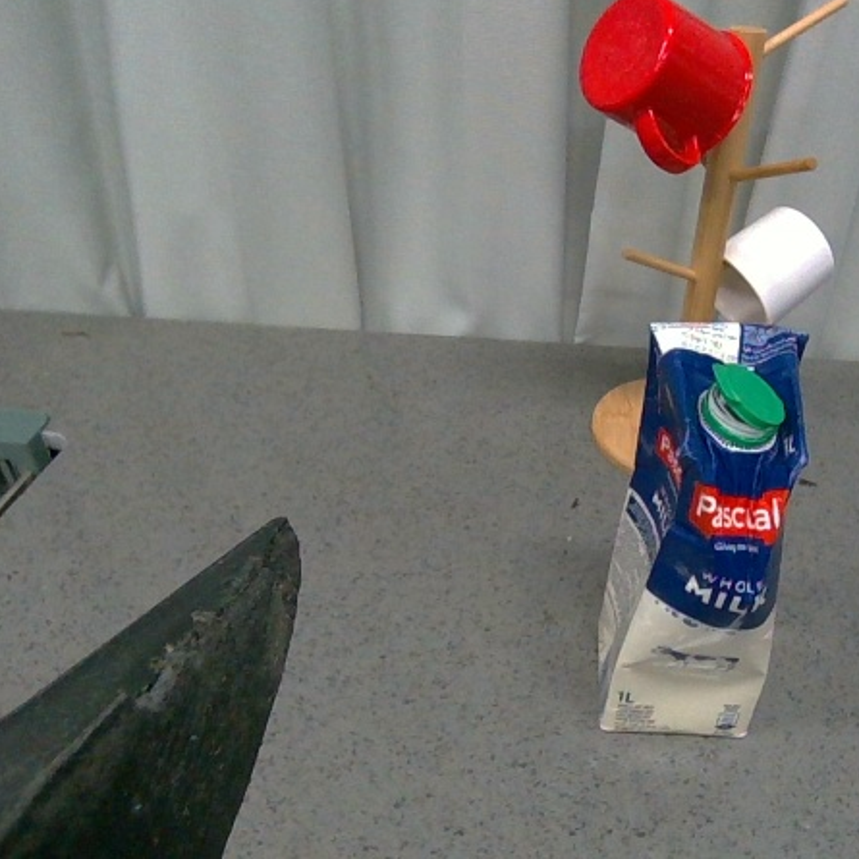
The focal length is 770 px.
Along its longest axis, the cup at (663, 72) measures 93 millimeters.
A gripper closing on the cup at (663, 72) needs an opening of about 66 millimeters.
